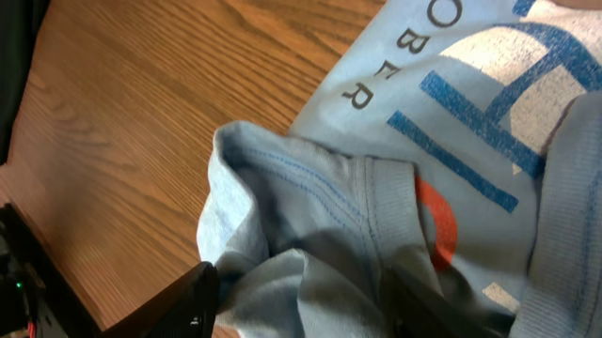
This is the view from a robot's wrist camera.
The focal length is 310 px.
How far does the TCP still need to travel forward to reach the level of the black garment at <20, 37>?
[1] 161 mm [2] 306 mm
[2] 306 mm
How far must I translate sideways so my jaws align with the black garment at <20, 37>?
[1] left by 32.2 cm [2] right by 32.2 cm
[1] left by 32.2 cm
